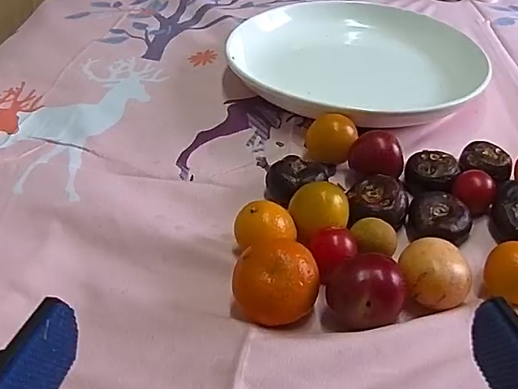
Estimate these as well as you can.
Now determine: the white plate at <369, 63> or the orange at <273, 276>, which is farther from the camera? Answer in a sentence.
When the white plate at <369, 63> and the orange at <273, 276> are compared by camera distance, the farther is the white plate.
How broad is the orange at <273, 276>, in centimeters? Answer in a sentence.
The width across the orange at <273, 276> works out to 4 cm.
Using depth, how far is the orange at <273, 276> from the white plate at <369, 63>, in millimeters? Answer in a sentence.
The real-world distance between the orange at <273, 276> and the white plate at <369, 63> is approximately 313 mm.
